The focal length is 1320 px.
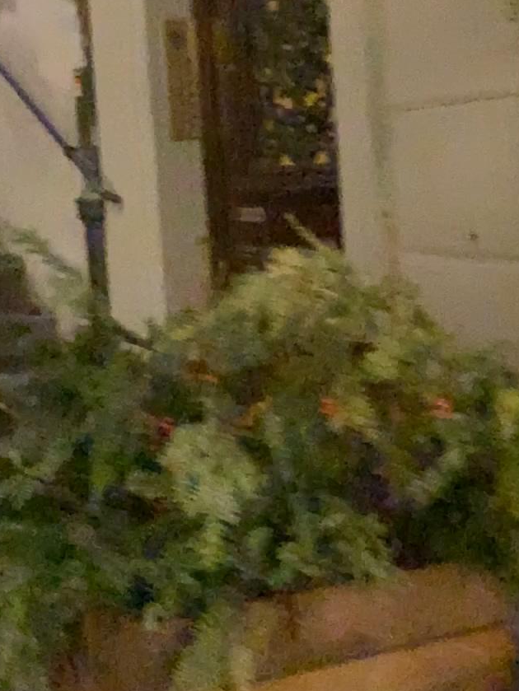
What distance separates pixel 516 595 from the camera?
194 cm

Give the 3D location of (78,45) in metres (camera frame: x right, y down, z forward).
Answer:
(-0.55, -0.90, 3.91)

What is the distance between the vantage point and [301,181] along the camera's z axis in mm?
3261

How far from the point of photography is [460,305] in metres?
2.28

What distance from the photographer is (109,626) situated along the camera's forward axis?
1.75 meters

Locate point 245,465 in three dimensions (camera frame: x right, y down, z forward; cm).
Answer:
(-2, 14, 160)

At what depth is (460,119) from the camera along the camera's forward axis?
7.21ft

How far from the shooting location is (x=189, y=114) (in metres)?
3.53

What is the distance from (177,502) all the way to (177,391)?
14 cm

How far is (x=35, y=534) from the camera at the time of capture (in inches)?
67.4

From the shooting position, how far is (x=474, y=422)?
68.7 inches

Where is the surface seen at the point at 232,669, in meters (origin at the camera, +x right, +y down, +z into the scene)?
(-0.03, 0.39, 1.65)

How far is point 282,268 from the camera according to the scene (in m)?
1.66
